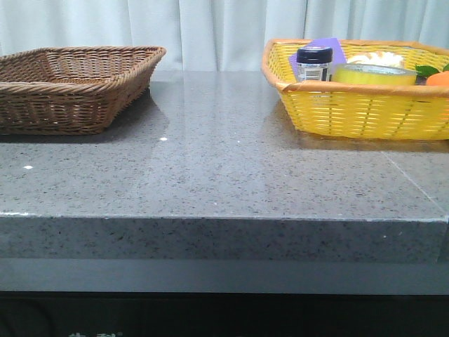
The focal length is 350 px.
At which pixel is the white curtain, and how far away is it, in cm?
(191, 36), 80.0 cm
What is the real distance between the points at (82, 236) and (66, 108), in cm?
17.4
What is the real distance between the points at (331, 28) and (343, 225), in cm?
69.7
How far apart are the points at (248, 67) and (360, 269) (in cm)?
64.6
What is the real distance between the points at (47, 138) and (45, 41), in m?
0.539
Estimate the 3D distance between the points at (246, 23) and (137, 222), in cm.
67.8
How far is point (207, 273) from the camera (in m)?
0.296
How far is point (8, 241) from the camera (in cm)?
26.3
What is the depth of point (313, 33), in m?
0.800
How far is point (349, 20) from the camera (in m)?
0.818
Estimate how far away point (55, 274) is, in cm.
29.7
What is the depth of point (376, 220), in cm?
25.0
